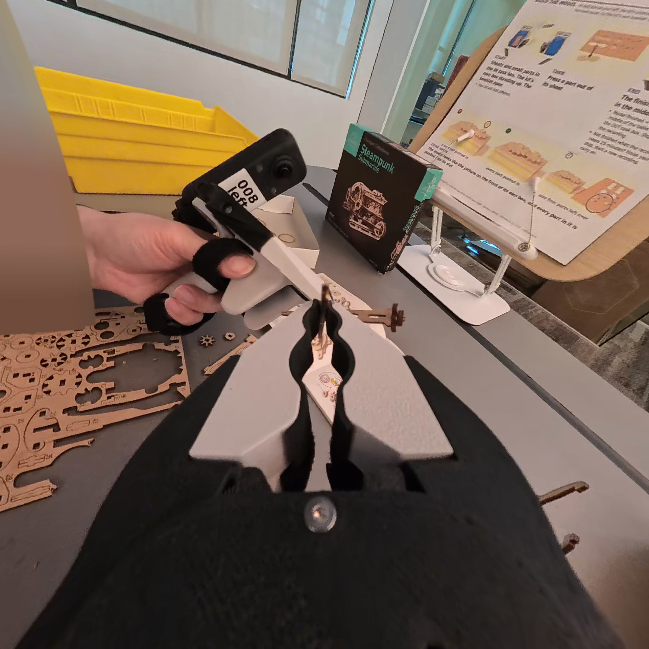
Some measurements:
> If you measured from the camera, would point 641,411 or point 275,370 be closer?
point 275,370
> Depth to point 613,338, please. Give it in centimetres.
218.4 cm
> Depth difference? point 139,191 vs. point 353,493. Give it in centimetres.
38.3 cm
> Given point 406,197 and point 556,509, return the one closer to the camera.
point 556,509
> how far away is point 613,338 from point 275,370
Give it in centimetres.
313.5 cm
